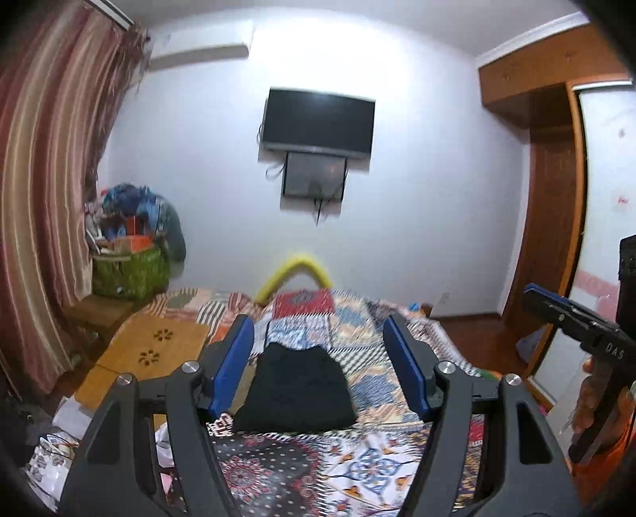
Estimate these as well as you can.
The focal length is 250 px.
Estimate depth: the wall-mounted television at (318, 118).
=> 1.39 m
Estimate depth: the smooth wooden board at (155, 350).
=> 0.63 m
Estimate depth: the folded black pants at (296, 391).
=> 0.48 m
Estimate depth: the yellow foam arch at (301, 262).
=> 1.69 m
